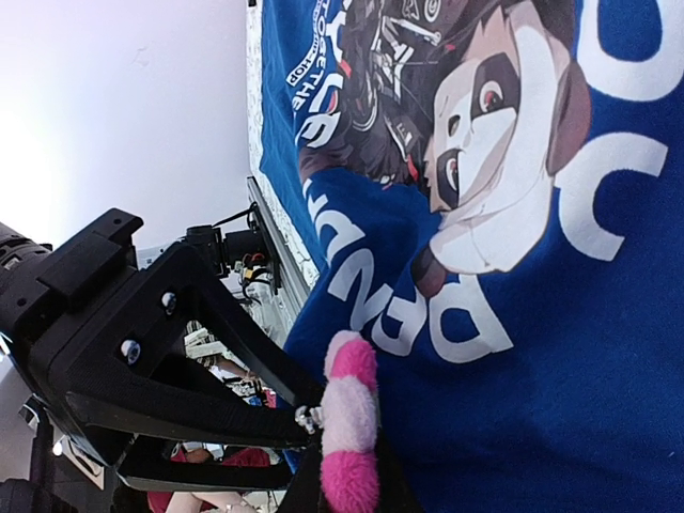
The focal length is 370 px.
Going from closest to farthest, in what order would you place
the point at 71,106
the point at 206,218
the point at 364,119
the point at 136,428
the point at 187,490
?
the point at 136,428 → the point at 187,490 → the point at 364,119 → the point at 71,106 → the point at 206,218

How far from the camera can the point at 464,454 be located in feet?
0.293

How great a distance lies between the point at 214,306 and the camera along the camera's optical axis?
0.366 ft

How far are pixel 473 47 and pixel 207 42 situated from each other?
655 millimetres

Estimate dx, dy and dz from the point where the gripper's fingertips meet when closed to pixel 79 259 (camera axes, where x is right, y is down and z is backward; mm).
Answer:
(-85, -51, -2)

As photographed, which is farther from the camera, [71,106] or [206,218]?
[206,218]

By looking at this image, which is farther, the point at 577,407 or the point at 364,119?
the point at 364,119

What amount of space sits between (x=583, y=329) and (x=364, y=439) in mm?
59

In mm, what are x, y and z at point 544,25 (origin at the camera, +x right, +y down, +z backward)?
(53, -60, -72)

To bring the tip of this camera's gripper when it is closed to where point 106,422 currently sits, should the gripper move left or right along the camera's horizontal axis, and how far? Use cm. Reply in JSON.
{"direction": "left", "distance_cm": 6.7}

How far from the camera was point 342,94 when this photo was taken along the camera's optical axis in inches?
8.11

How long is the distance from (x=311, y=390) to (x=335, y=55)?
197mm

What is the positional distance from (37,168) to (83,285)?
0.744m

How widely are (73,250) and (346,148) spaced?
0.510 ft

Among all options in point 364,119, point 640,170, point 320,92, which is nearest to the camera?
point 640,170

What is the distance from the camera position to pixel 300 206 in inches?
12.93

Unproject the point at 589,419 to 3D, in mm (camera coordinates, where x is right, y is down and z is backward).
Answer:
(60, 40, -69)

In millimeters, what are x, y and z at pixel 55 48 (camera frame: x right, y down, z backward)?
(-539, -386, -454)

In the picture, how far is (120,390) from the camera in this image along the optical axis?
0.075 meters

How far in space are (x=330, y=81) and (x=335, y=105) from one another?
0.020m

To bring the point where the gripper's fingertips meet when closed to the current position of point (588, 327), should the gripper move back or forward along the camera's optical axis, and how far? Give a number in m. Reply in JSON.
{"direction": "back", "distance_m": 0.019}

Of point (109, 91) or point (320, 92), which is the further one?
point (109, 91)

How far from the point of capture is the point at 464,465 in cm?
8.8

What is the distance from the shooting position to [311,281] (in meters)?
0.346

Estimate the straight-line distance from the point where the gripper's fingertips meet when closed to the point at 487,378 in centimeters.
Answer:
4.4

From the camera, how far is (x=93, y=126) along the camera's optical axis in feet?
1.857

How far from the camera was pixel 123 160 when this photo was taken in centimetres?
62.7
